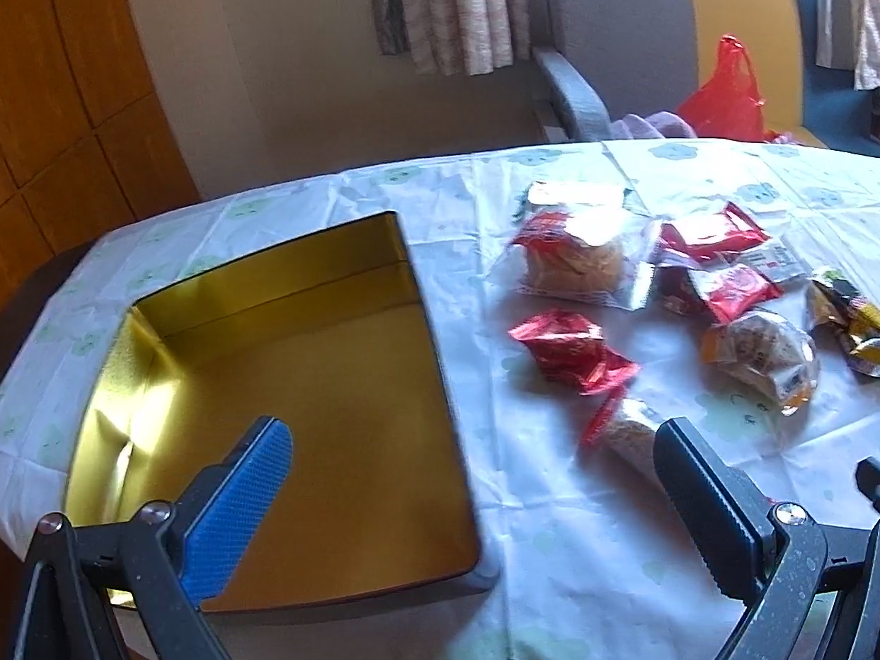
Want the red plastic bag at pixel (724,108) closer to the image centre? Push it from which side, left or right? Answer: right
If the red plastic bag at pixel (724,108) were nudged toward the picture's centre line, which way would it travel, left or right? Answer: left
